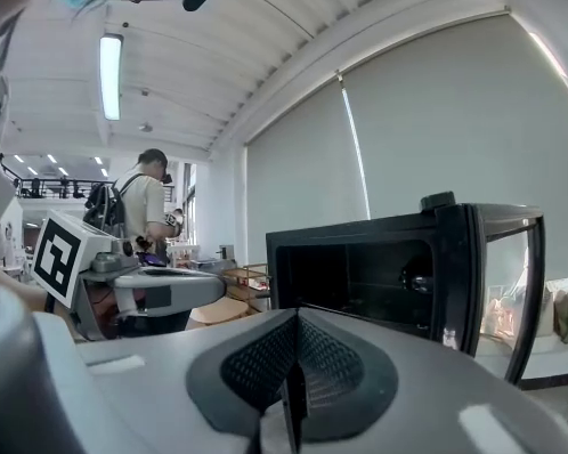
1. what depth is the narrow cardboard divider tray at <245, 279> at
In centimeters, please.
narrow cardboard divider tray not found
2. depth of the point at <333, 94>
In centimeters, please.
135 cm
